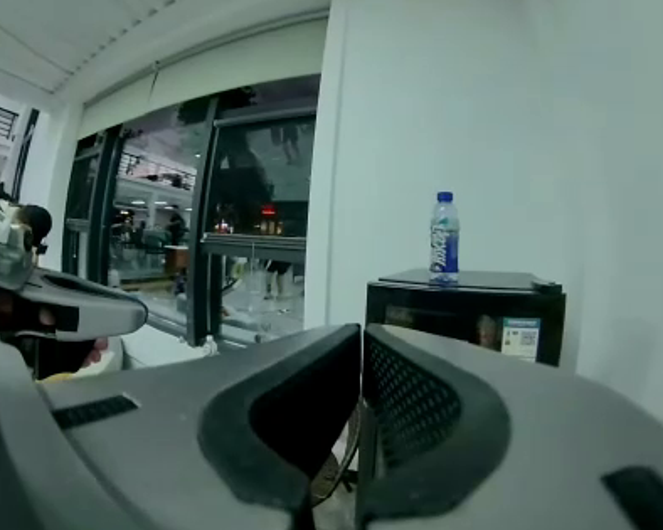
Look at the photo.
(1) Let me know how far beyond the point at x=335, y=66 the point at x=180, y=54 sits along the viewing direction.
Solution: The point at x=180, y=54 is 59.6cm farther back.
(2) Is it more than 20cm from the camera to the point at x=445, y=288? (Y/N)
Solution: Y
(3) Determine whether the point at x=256, y=308 is positioned at a distance of less than 83cm from the camera. (Y/N)
Solution: N
(4) The point at x=556, y=68 or the point at x=224, y=367: which one is nearer the camera?
Solution: The nearer one is the point at x=224, y=367.
(5) I want to know how far the point at x=397, y=238 is from the camera.
Solution: Depth: 91.6cm.
(6) So how far is the point at x=397, y=238 from the point at x=224, y=367?
Solution: Just about 89.0cm.
(7) what is distance between the point at x=556, y=68 and the point at x=335, y=66
Solution: Around 98.2cm.
